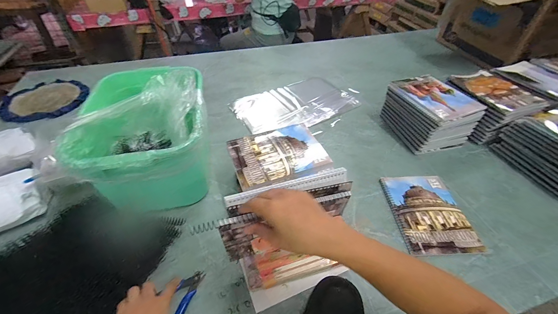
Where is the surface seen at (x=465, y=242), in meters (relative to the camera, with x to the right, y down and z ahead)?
(0.383, 0.175, 0.512)

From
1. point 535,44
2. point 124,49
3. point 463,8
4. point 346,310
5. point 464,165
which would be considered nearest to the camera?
point 346,310

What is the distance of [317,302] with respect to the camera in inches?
16.96

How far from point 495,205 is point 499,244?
0.110 m

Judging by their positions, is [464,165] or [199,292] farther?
[464,165]

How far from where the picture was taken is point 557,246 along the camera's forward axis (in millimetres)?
515

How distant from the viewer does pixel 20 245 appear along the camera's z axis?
460 mm

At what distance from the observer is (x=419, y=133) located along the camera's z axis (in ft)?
2.272

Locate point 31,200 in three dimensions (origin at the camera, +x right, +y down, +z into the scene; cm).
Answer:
(-51.6, 9.1, 52.0)

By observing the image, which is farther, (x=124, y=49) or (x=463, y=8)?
(x=124, y=49)

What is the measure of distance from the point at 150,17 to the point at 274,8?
88.1 centimetres

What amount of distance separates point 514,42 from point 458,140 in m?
0.579

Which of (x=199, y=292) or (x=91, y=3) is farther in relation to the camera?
(x=91, y=3)

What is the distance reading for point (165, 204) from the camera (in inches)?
21.74

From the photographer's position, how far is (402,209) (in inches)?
22.02

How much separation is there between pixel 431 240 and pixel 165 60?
1226mm

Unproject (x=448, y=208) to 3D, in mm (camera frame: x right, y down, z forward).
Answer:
(383, 117, 563)

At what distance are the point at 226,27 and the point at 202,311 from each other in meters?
2.646

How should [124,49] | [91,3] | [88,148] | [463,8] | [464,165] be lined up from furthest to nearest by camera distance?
1. [124,49]
2. [91,3]
3. [463,8]
4. [464,165]
5. [88,148]

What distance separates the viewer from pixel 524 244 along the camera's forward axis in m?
0.517

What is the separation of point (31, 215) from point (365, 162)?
0.774m

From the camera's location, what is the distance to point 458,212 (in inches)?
21.92

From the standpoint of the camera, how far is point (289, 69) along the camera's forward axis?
1094 millimetres
